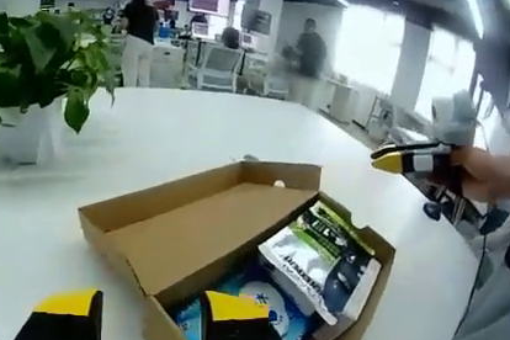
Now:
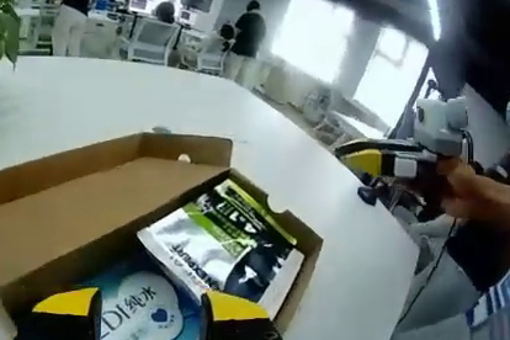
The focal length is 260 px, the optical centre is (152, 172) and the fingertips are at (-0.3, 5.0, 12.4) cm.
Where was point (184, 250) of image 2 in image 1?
[292, 260]
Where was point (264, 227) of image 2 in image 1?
[349, 241]
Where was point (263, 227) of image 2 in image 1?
[348, 241]
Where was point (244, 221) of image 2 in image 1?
[334, 236]
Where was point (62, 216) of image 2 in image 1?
[192, 234]
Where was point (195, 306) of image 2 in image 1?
[297, 309]
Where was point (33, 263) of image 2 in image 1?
[184, 272]
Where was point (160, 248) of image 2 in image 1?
[276, 258]
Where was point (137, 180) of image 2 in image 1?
[245, 203]
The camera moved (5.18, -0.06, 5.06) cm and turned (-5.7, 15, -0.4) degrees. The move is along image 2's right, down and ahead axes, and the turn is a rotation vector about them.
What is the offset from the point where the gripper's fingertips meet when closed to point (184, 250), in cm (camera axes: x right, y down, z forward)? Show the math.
In image 1: (292, 260)
Lens distortion: too large to triangulate
Estimated depth ≈ 21.6 cm
Right of the camera ≈ 2.7 cm
Down from the camera ≈ 6.8 cm
Offset = (right, down, depth) − fingertips = (2.7, 6.8, 21.6) − (-0.3, 5.0, 12.4) = (3.0, 1.8, 9.2) cm
Would the fingertips close on that exact spot? no
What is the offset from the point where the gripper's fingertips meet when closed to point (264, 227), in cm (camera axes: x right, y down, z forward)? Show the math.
In image 1: (349, 241)
Lens distortion: too large to triangulate
Estimated depth ≈ 26.9 cm
Right of the camera ≈ 12.6 cm
Down from the camera ≈ 6.2 cm
Offset = (right, down, depth) − fingertips = (12.6, 6.2, 26.9) − (-0.3, 5.0, 12.4) = (12.9, 1.2, 14.5) cm
Would the fingertips close on that exact spot? no
